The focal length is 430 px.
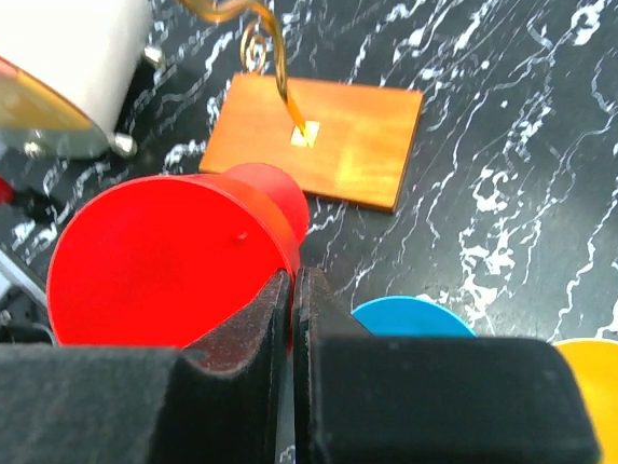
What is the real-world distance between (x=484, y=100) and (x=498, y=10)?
0.108 metres

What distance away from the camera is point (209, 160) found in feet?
1.480

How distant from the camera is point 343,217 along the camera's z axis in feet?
1.347

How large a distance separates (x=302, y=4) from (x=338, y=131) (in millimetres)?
197

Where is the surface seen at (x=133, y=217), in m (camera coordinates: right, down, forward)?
(-0.064, -0.005, 0.156)

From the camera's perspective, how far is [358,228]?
403 millimetres

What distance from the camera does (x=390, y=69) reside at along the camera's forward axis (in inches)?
17.44

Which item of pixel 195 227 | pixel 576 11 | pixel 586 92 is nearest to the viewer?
pixel 195 227

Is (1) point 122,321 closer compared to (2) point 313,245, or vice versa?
(1) point 122,321

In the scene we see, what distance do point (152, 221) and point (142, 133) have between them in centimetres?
39.7

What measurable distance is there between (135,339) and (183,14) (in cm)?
51.8

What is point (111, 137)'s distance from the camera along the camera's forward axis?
46.6cm

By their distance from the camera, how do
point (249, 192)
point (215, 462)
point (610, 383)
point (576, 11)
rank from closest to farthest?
point (215, 462) → point (249, 192) → point (610, 383) → point (576, 11)

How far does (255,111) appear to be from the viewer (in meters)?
0.452

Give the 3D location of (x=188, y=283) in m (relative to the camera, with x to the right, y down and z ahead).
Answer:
(-0.053, 0.023, 0.189)

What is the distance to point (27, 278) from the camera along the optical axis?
50.4cm

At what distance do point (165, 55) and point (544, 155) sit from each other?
0.458 m

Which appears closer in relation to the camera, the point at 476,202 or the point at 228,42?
the point at 476,202

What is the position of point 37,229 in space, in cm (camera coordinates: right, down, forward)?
(-33.3, -0.3, 52.1)

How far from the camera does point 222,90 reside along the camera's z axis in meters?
0.500

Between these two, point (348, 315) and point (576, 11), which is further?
point (576, 11)

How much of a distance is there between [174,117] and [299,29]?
18.1 centimetres

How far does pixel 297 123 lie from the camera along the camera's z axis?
0.408 meters
